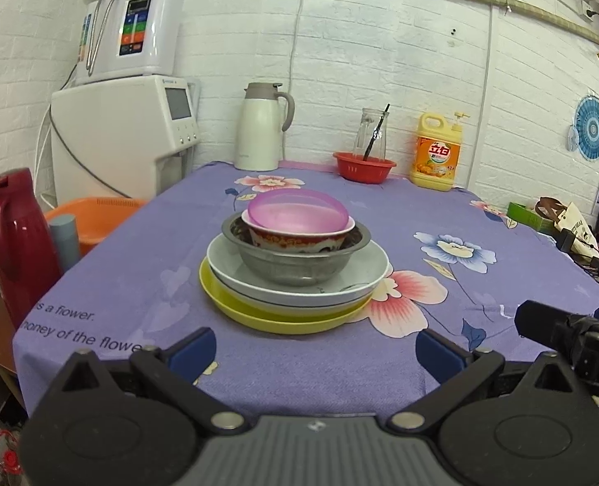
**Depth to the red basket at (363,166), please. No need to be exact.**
79 cm

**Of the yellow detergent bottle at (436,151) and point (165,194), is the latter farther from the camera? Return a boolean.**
false

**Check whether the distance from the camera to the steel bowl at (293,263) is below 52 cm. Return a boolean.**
true

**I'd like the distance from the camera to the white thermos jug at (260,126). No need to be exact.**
79 cm

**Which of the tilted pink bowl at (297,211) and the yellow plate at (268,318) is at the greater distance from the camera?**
the tilted pink bowl

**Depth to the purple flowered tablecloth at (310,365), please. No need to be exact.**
21 cm

